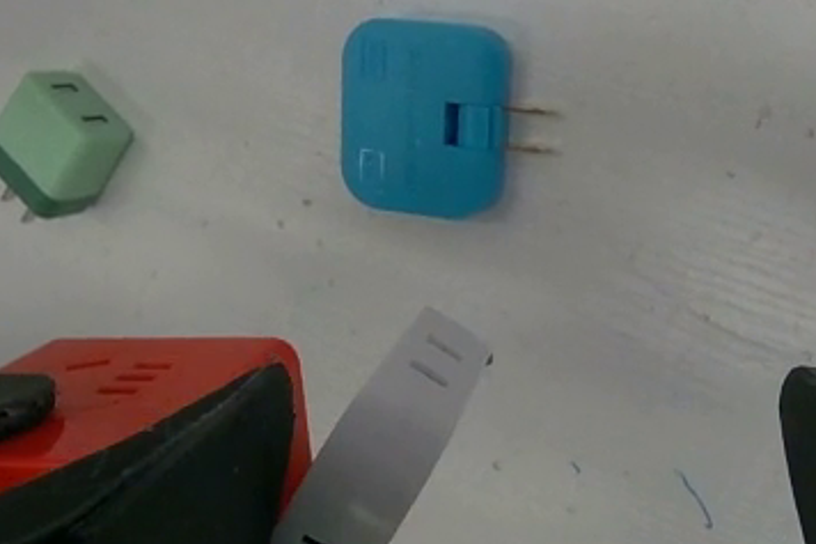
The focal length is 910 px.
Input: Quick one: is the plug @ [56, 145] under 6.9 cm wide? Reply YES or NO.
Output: YES.
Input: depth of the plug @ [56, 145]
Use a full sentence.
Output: The plug @ [56, 145] appears at a camera distance of 34.1 cm.
